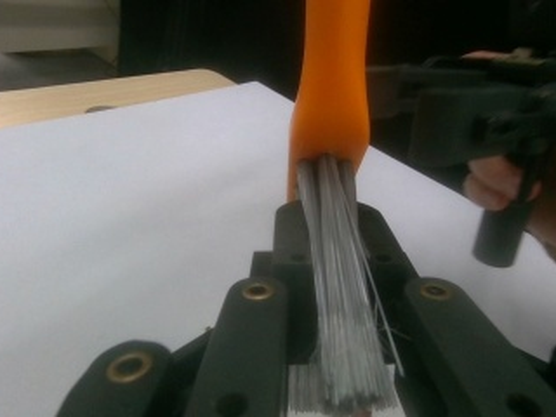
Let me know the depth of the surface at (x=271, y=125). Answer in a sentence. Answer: Looking through the camera, the surface at (x=271, y=125) is about 495 mm away.
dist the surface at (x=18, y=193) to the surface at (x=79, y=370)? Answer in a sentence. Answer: The segment joining the surface at (x=18, y=193) and the surface at (x=79, y=370) has a length of 154 mm.
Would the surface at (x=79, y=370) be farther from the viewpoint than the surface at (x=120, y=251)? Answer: no
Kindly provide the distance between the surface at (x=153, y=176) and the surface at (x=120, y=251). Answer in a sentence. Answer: The actual distance between the surface at (x=153, y=176) and the surface at (x=120, y=251) is close to 95 mm.
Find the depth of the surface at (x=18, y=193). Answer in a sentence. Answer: The surface at (x=18, y=193) has a depth from the camera of 283 mm.
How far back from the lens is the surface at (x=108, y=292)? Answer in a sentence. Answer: The estimated depth of the surface at (x=108, y=292) from the camera is 240 mm.
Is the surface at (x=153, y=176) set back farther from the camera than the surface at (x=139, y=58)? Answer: no
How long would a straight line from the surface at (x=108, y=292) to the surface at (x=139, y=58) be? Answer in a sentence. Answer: The direct distance between the surface at (x=108, y=292) and the surface at (x=139, y=58) works out to 1391 mm.
